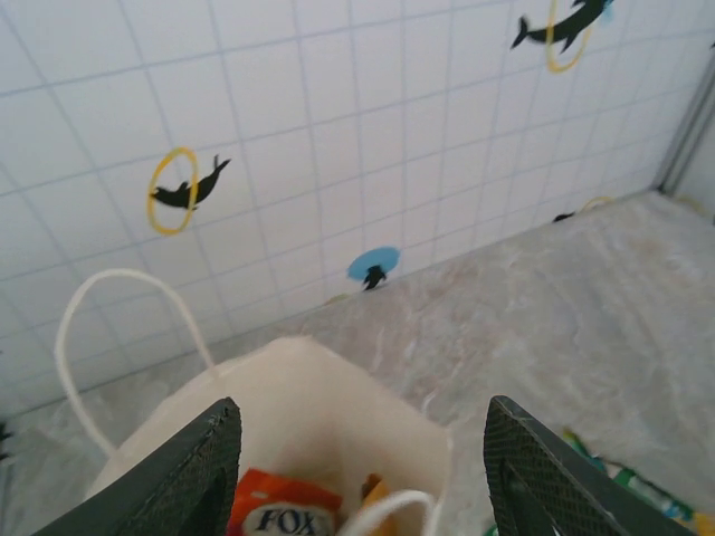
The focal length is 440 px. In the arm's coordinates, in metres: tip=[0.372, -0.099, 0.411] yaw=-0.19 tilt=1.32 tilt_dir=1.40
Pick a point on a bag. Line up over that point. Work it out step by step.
Bag: pixel (321, 423)
Spot straight below the gripper: below the image
Gap right in the image ≈ -0.047 m
Gap up in the image ≈ 0.137 m
Image right, in the arm's axes = (cos(yaw), sin(yaw)) = (cos(-0.19), sin(-0.19)) = (0.982, -0.189)
Image up, in the arm's axes = (-sin(yaw), cos(yaw)) = (0.189, 0.982)
Move = gap right × image right + gap up × image up = -0.047 × (0.982, -0.189) + 0.137 × (0.189, 0.982) = (-0.020, 0.143) m
Target = tip + move = (0.372, -0.099) + (-0.020, 0.143) = (0.352, 0.044) m
Length of the move = √((-0.020)² + 0.143²) = 0.144 m
Lined up to begin with (within 0.02 m)? 0.144 ≥ 0.02, so no
